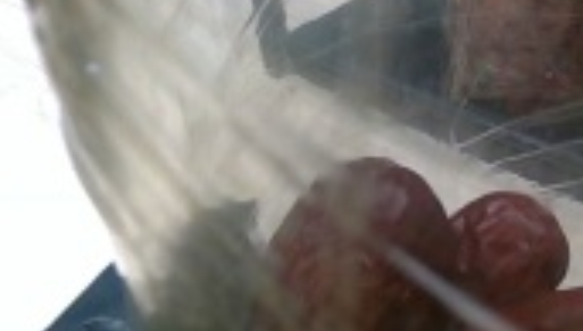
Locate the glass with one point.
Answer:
(550, 213)

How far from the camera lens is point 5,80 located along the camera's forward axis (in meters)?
0.33

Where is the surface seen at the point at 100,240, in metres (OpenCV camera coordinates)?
(-0.058, 0.024, 0.242)

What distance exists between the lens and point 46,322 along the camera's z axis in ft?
0.71

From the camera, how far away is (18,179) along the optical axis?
0.27 m

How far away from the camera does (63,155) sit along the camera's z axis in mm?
281

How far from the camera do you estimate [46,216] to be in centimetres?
25.3

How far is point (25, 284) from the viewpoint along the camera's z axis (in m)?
0.23

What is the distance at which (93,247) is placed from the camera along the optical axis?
239mm

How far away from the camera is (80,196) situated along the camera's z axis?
0.26 m
